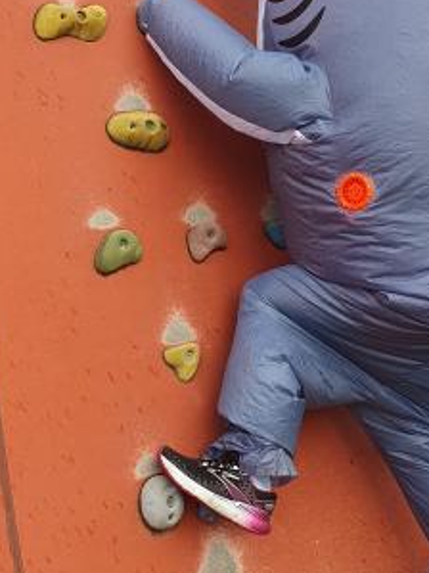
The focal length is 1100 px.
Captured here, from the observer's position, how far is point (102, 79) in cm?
194

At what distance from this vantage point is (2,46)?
6.03ft

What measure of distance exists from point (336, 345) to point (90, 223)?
49cm

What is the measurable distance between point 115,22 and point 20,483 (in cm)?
82

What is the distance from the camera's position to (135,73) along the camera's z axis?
1.99 metres

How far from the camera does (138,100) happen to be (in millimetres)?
1982

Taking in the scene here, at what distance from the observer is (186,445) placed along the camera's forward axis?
194 centimetres

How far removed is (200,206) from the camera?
80.2 inches

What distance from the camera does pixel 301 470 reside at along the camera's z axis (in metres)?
2.08

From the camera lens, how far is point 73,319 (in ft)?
6.06

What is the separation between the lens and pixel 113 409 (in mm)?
1865

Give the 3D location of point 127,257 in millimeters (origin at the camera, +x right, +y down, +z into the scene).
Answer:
(-150, -51, 1913)

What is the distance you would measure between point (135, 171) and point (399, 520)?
0.86 metres

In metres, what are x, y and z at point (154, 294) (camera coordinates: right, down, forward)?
(-0.11, 0.01, 1.95)

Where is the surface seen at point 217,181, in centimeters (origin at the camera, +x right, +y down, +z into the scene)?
(1, -20, 207)

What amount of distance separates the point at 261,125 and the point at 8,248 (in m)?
0.47

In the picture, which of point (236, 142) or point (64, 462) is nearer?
point (64, 462)

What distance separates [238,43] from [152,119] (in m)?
0.22

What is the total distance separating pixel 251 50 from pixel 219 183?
0.31 metres
